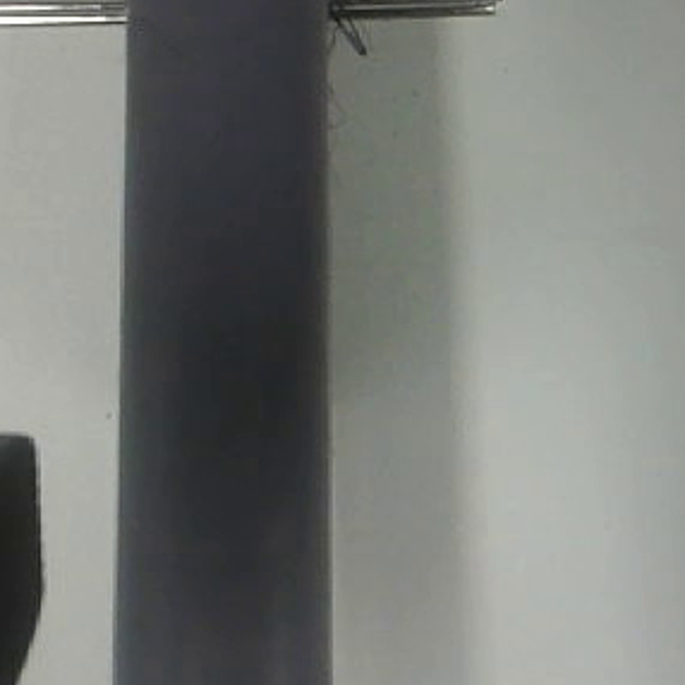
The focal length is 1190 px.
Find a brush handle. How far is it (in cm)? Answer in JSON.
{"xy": [223, 298], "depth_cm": 15.3}
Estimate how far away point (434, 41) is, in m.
0.266
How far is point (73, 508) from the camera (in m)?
0.259
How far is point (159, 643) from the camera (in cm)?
14.8
